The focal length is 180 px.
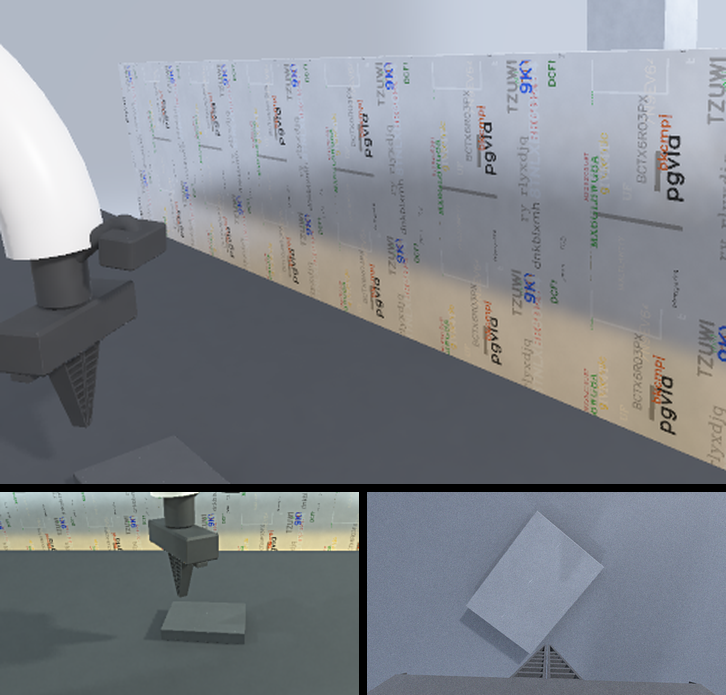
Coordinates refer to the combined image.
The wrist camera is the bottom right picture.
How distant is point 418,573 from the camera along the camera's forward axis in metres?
0.220

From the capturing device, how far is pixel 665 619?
22.7 cm

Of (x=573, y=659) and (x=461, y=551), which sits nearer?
(x=461, y=551)

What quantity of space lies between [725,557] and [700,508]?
0.218 ft

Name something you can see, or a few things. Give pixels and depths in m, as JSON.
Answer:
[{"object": "box", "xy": [534, 583], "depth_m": 0.200}]

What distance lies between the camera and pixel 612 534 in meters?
0.211

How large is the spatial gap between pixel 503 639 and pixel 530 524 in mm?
146

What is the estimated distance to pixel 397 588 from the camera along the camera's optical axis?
0.733 feet

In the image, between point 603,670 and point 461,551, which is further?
point 603,670

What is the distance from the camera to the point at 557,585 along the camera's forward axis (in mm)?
200

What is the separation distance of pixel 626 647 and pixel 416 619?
27.4cm

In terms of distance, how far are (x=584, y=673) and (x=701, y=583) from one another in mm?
185

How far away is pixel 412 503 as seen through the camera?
8.19 inches

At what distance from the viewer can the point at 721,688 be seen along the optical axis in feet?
0.790

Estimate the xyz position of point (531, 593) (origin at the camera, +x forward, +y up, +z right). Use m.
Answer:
(0.202, 0.000, -0.017)

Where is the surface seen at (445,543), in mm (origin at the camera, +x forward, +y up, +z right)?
(214, 61, -122)

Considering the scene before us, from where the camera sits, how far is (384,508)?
209 mm
